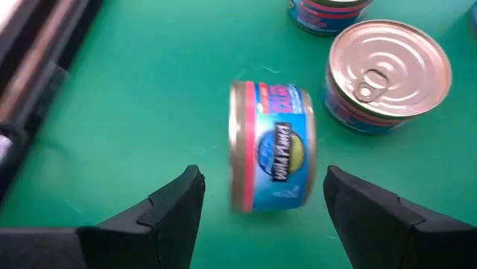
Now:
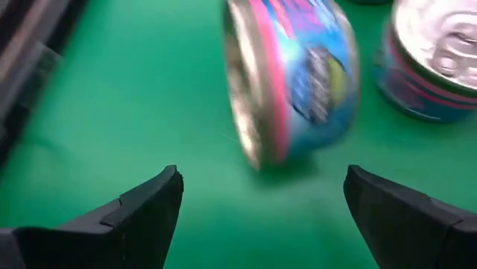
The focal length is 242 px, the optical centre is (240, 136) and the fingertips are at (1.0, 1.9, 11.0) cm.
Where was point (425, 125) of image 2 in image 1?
[360, 136]
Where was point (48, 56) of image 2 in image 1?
[58, 73]
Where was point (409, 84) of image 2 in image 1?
[343, 107]
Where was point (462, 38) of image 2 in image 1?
[377, 74]
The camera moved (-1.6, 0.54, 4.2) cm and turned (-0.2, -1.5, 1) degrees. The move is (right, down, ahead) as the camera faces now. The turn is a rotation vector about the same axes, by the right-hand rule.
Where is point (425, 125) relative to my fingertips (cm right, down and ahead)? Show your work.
In image 1: (360, 136)
Lens distortion: small
With the camera's turn undone = (360, 136) rotated by (0.2, 1.5, -1) degrees = (368, 133)
Disparity in x = 368 − 425 = -57 px
Pixels from centre = 368 − 240 = 128 px
Depth = (focal length × move right − pixels from centre × move ahead) / disparity = (242 × (-1.6) − 128 × 4.2) / (-57) = (-387.2 − 537.6) / (-57) = -924.8 / (-57) = 16.2 cm
Right of the camera ≈ 12.6 cm
Down from the camera ≈ -0.8 cm
From the fingertips = (right, down, depth) − fingertips = (12.6, -0.8, 16.2) − (1.0, 1.9, 11.0) = (11.6, -2.7, 5.2) cm
Between the fingers? no
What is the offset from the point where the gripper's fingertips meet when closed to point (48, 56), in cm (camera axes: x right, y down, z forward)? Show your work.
In image 1: (58, 73)
Lens distortion: small
With the camera's turn undone = (58, 73) rotated by (0.2, 1.5, -1) degrees = (67, 76)
Disparity in y = 76 − 56 = 20 px
Pixels from centre = 76 − 136 = -60 px
Depth = (focal length × move down − pixels from centre × move ahead) / disparity = (242 × 0.54 − (-60) × 4.2) / 20 = (130.68 − (-252)) / 20 = 382.68 / 20 = 19.1 cm
Right of the camera ≈ -15.4 cm
Down from the camera ≈ -6.4 cm
From the fingertips = (right, down, depth) − fingertips = (-15.4, -6.4, 19.1) − (1.0, 1.9, 11.0) = (-16.4, -8.3, 8.1) cm
Between the fingers? no
